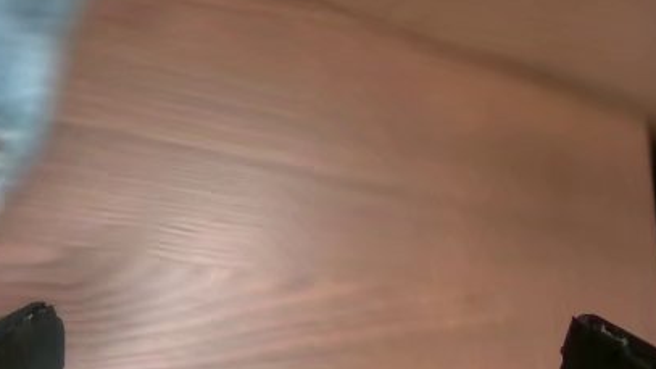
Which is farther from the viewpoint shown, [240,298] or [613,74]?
[613,74]

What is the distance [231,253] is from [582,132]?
45.4 cm

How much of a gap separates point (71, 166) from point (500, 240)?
0.401m

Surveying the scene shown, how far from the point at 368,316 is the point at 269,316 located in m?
0.089

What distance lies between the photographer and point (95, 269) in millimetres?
361

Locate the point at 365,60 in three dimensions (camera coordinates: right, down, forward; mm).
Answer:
(35, -119, 498)

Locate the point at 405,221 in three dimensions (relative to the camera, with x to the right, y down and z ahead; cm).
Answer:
(7.1, 3.4, 48.7)

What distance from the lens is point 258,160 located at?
1.413 feet

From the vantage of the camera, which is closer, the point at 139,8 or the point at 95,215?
the point at 95,215

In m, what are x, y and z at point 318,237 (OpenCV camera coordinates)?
(-0.008, 0.044, 0.444)

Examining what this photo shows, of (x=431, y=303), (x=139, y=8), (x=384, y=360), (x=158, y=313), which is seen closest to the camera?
(x=158, y=313)

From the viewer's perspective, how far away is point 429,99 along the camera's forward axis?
0.527 meters

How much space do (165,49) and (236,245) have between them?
16.6 cm

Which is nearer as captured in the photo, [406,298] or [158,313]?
[158,313]

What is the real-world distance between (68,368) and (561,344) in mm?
460

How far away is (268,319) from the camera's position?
1.353 feet

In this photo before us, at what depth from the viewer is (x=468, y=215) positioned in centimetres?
52.4

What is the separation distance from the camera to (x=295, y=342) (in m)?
0.420

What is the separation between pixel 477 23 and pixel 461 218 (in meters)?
0.190

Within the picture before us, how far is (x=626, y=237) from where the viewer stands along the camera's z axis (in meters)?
0.630

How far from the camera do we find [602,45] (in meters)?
0.524

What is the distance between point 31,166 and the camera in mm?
352

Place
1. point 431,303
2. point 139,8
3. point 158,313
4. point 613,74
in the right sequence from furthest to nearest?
point 613,74, point 431,303, point 139,8, point 158,313
